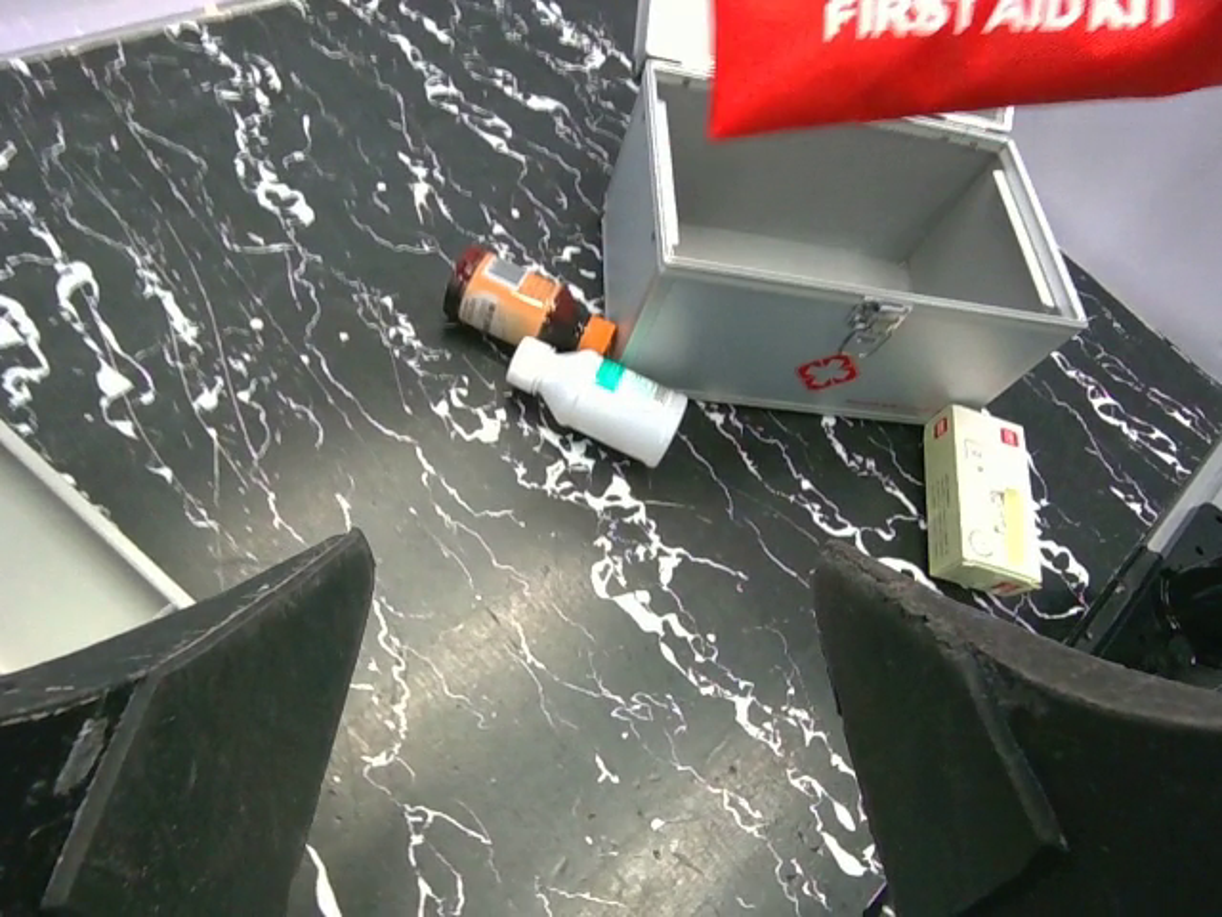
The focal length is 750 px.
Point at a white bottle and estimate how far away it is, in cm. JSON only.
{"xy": [596, 396], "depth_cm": 41.0}
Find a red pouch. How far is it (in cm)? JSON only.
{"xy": [799, 62], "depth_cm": 25.7}
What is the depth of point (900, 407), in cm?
49.0
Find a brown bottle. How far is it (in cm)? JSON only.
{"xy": [499, 297], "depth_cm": 42.9}
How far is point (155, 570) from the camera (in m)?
0.32
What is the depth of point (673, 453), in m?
0.46
